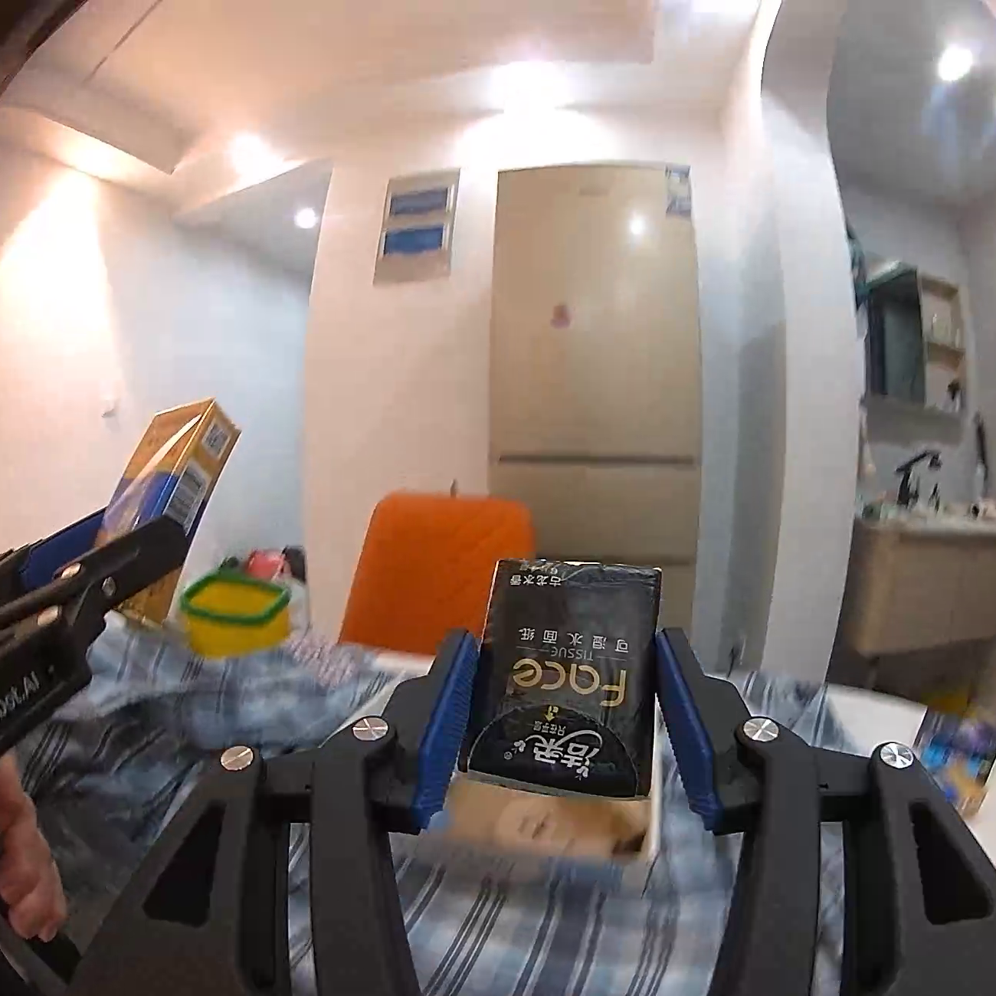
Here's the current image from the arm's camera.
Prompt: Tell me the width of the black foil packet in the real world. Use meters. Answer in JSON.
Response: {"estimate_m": 0.043}

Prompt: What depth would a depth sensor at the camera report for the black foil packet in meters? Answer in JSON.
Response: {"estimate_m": 0.105}

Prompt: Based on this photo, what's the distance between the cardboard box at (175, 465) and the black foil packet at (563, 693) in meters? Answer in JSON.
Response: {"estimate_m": 0.150}

